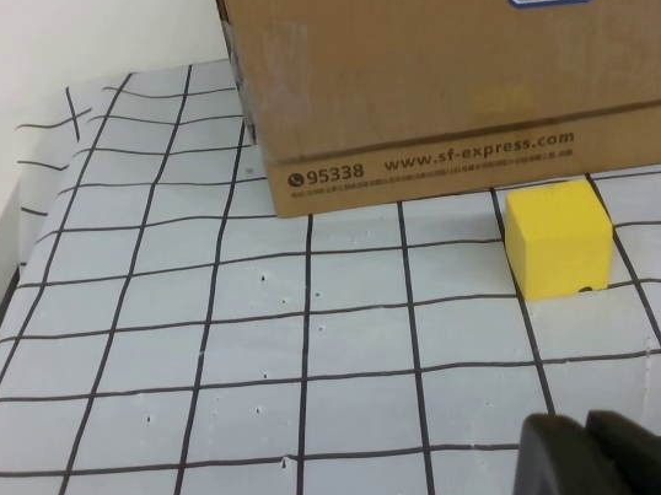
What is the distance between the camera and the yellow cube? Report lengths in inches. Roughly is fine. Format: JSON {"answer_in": 12}
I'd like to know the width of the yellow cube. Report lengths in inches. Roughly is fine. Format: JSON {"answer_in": 2}
